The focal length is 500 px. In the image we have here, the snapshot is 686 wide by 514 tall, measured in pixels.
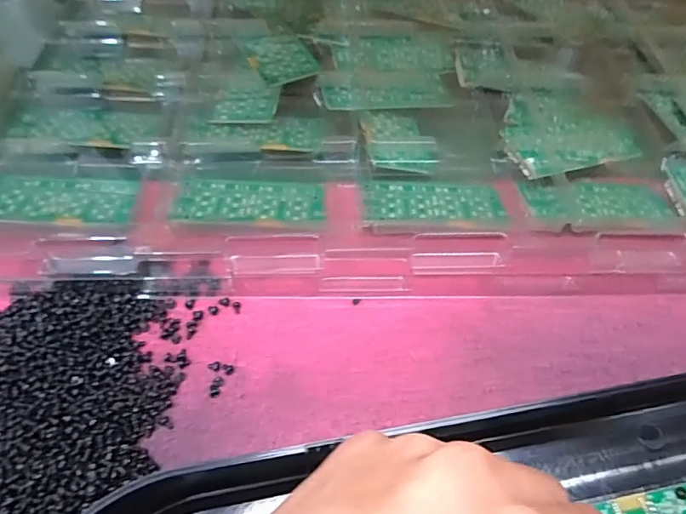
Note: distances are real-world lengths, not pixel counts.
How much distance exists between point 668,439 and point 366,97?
278mm

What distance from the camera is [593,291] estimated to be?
0.296 meters

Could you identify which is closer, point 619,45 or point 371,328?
point 371,328

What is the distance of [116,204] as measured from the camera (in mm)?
310

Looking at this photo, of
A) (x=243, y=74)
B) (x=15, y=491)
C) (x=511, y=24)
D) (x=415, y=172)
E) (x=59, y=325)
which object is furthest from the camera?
(x=511, y=24)

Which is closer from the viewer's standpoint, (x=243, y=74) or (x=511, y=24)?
(x=243, y=74)

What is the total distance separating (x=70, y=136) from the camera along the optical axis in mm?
338

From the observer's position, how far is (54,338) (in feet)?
0.838

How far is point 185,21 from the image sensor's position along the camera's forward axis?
1.415 ft

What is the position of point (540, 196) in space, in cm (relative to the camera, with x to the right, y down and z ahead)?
(12.9, -4.0, 32.8)

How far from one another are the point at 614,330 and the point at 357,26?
0.305m

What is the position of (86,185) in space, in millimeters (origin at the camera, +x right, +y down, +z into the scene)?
(-164, -46, 322)

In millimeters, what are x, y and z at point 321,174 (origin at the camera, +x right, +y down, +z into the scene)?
(-14, -53, 327)

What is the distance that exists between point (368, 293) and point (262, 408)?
0.089 meters

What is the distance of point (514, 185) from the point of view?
1.099 feet

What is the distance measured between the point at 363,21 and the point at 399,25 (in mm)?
31

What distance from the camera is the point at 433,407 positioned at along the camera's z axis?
0.842 feet

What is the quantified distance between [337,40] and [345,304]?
23.7 centimetres

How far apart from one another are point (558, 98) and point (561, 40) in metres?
0.084

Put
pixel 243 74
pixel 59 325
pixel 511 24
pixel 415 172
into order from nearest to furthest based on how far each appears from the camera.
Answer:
pixel 59 325 → pixel 415 172 → pixel 243 74 → pixel 511 24

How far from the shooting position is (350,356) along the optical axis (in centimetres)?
27.0

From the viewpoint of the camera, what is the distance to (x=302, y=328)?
279 mm

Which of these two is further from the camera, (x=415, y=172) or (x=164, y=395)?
(x=415, y=172)
